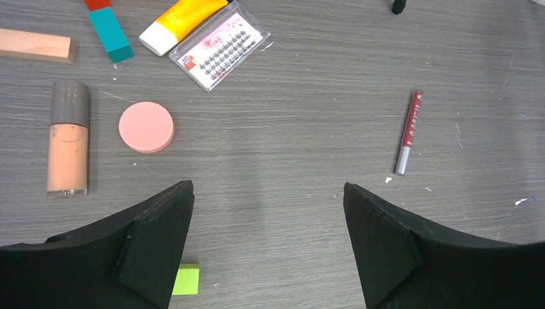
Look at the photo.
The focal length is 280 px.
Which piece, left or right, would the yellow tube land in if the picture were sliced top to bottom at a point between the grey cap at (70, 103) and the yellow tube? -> right
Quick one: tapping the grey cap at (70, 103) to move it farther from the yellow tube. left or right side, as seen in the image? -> right
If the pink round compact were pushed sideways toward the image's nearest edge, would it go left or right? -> left
